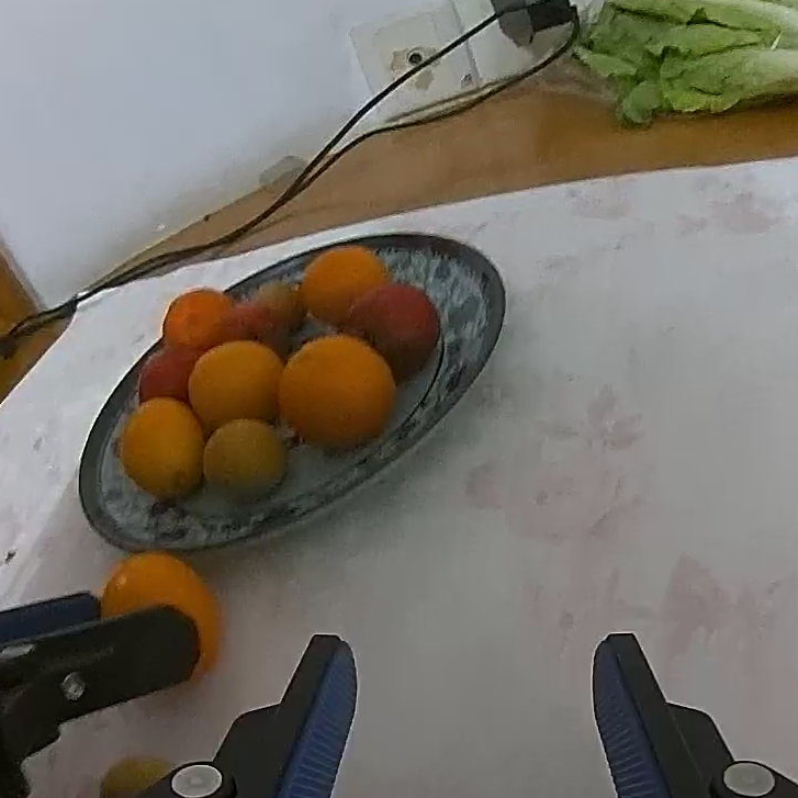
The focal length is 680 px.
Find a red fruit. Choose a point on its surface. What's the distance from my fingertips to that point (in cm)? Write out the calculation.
Where the fingertips would meet: pixel (481, 666), depth ~ 12.9 cm
Red fruit: pixel (394, 317), depth ~ 21.6 cm
Ahead = object depth - fingertip depth = 21.6 - 12.9 = 8.7 cm
Right of the fingertips ~ -2.7 cm
Down from the fingertips ~ -8.9 cm
Total distance = sqrt(ahead**2 + right**2 + down**2) = sqrt(8.7**2 + (-2.7)**2 + (-8.9)**2) = 12.7 cm
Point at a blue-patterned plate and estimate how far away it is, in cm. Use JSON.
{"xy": [461, 278], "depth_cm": 25.0}
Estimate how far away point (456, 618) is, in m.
0.166
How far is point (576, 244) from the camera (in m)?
0.273
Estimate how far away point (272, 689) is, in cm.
16.5
